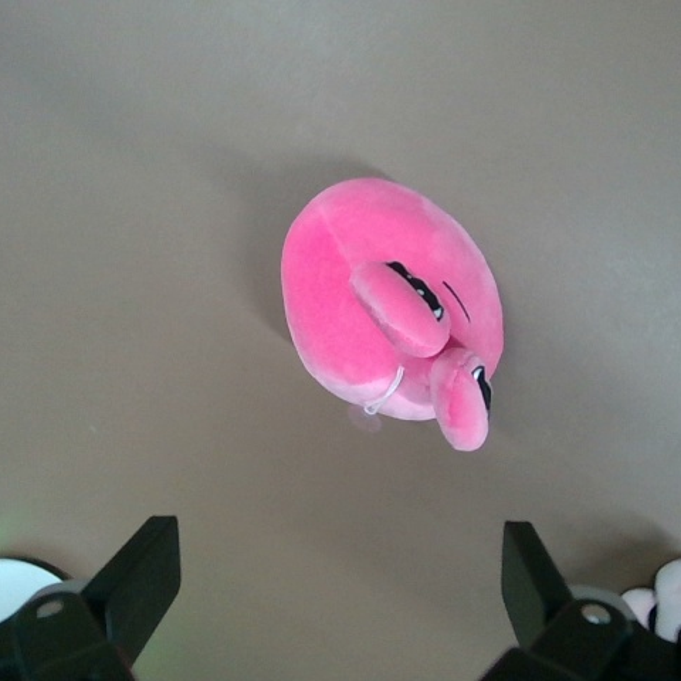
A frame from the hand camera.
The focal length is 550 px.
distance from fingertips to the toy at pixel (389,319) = 14 centimetres
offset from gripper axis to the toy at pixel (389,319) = right 2 centimetres, then up 7 centimetres
